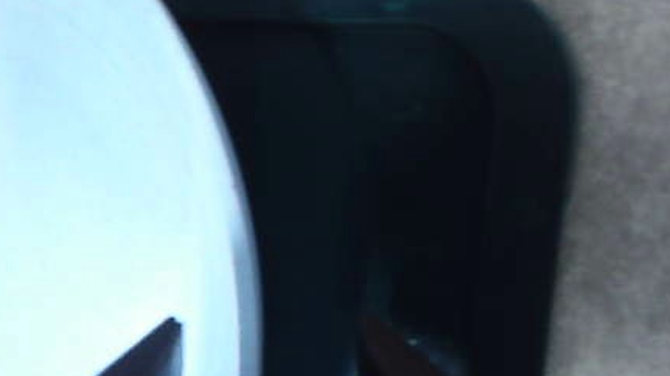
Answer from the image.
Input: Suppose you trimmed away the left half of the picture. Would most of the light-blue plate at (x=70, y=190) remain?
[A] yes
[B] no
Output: [B] no
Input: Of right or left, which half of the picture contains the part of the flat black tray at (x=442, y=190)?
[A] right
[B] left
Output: [A] right
